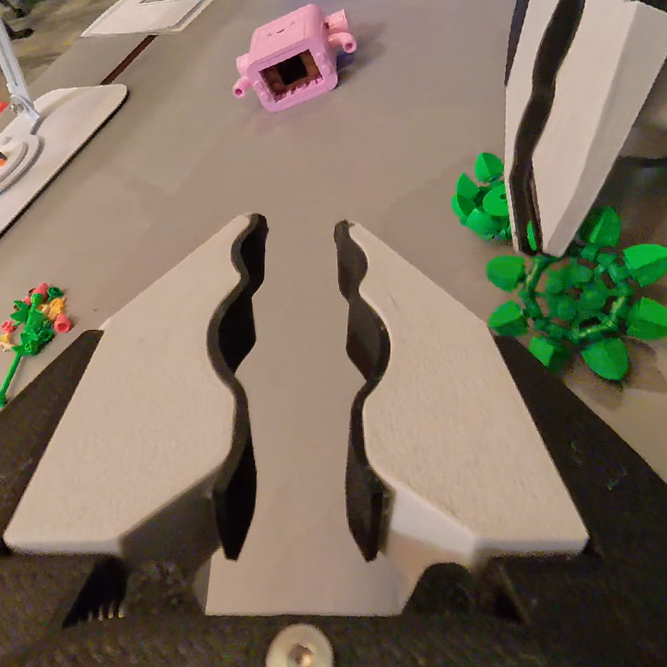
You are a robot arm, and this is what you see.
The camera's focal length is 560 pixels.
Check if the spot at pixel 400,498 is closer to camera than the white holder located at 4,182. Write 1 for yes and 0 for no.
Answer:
1
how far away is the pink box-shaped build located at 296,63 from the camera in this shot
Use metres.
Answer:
about 0.325 m
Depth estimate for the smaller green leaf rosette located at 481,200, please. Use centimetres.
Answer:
about 20.4 cm
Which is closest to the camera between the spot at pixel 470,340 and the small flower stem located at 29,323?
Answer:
the spot at pixel 470,340
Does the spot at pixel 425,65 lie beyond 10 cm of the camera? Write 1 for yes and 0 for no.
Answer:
1
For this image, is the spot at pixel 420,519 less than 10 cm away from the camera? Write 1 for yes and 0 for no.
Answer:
1
